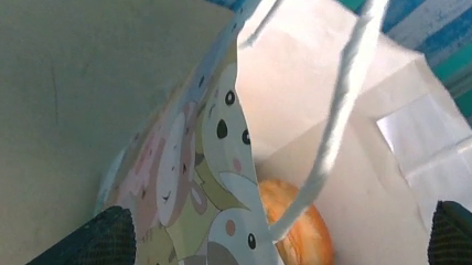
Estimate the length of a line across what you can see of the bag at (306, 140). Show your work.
Physical size ≈ 20.3 cm
Endpoints: (117, 204), (447, 93)
Apparent size = √((447 - 117)² + (204 - 93)²) = 348 px
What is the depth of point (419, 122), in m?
0.27
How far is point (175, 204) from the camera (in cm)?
17.2
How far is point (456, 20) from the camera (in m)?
0.79
